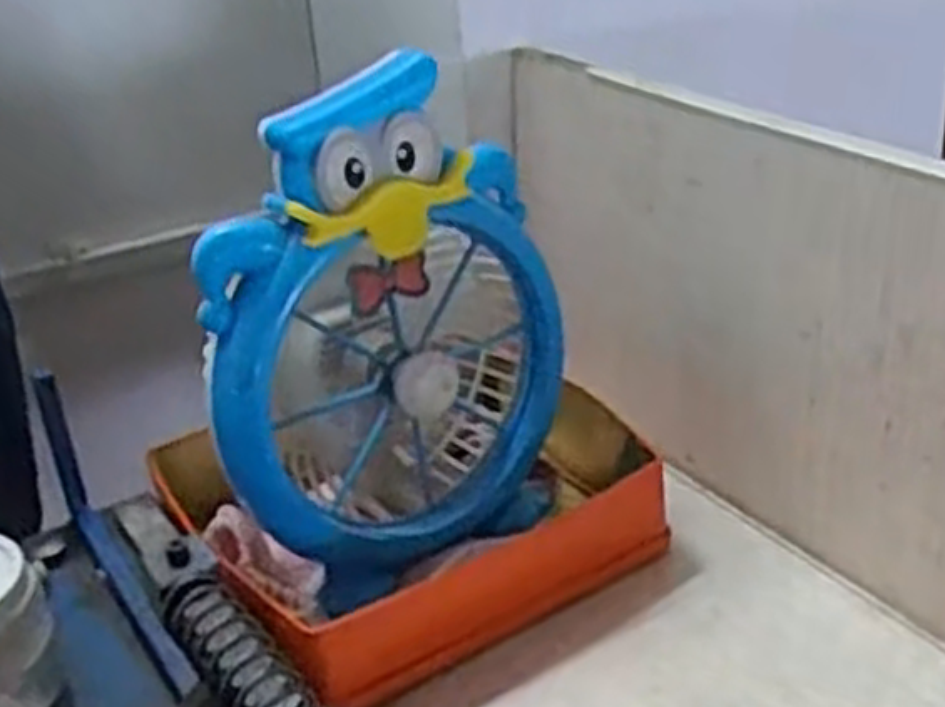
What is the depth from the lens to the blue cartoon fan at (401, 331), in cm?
74.5
